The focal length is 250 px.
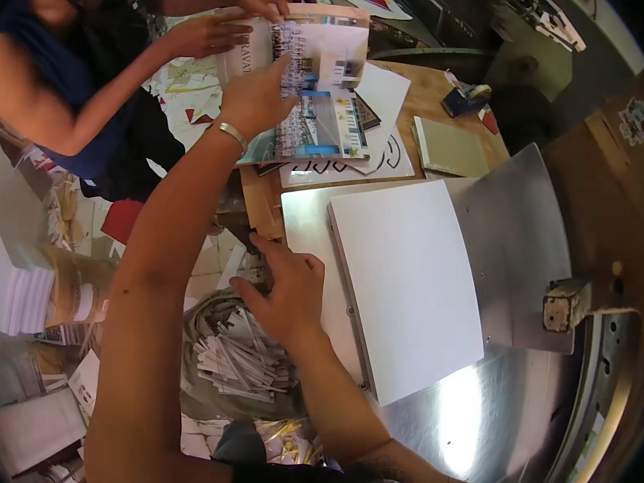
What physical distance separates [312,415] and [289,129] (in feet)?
1.613

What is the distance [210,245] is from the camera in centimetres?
107.9

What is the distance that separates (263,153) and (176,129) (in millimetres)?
1179

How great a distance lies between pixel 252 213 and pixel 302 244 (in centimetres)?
14.1

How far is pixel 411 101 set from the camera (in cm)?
52.7

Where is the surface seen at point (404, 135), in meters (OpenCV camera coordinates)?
(0.189, -0.239, 0.508)

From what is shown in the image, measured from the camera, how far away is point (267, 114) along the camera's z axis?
0.980 feet

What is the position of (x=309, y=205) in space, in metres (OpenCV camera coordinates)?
(-0.020, -0.057, 0.395)

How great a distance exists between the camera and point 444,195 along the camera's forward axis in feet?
1.213

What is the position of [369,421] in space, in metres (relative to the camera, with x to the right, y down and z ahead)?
(0.069, 0.245, 0.271)

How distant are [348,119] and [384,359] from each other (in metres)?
0.448

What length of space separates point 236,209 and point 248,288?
0.784ft

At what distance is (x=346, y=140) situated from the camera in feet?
1.514

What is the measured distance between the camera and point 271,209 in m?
0.469

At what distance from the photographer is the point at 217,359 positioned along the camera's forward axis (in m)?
0.643

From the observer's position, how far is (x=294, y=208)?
1.274ft

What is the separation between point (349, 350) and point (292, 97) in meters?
0.420

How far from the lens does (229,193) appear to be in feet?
1.598
